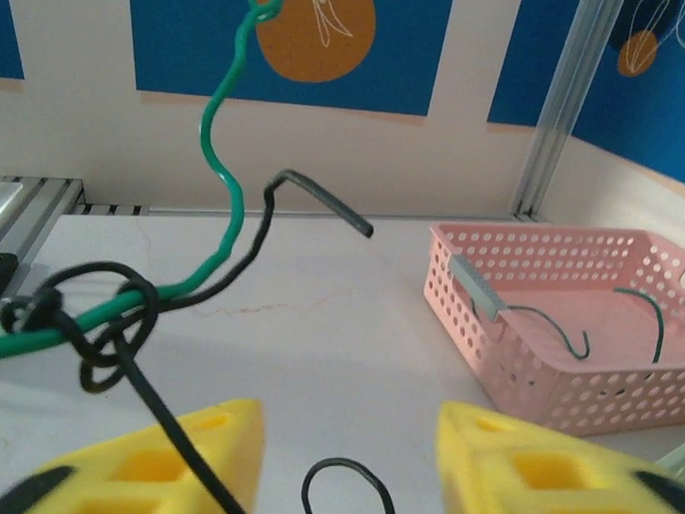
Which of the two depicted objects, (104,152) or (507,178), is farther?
(507,178)

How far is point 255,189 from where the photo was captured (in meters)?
0.676

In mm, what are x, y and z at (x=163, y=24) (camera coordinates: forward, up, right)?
(534, 278, -214)

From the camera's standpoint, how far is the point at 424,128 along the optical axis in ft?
2.296

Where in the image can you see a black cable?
(112,330)

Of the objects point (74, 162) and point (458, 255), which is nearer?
point (458, 255)

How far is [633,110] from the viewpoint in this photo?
628mm

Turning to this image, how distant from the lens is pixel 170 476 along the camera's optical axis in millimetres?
74

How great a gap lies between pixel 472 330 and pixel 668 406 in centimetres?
15.3

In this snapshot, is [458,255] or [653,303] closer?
[458,255]

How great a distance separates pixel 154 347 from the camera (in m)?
0.355

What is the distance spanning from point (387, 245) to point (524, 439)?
1.645 feet

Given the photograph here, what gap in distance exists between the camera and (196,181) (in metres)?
0.645

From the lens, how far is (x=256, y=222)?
0.572 m

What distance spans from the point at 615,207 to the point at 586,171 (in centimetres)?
8.2

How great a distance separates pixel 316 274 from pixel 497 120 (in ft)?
1.443

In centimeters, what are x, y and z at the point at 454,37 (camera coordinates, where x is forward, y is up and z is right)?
(64.0, 31.5, 16.1)

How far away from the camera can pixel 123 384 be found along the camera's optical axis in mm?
319
